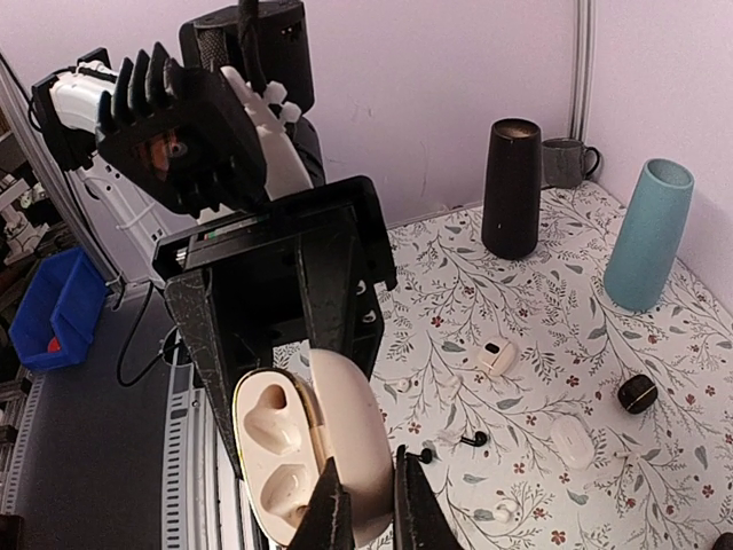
camera to the spot at pixel (425, 136) distance pls -> approx. 26.9 in
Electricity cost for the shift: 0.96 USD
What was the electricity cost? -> 0.96 USD
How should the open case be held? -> Grip it gently but steadily, so the hinged lid isn't strained and the case doesn't slip.
Give me the depth of the open lid at (357, 440). -> approx. 3.3 in
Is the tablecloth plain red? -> No, it's white with a leafy floral pattern.
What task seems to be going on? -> A robot seems to be handling earbuds and their charging cases, perhaps to put the earbuds away.
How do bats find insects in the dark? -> Many bats use echolocation, making calls and listening for the echoes.
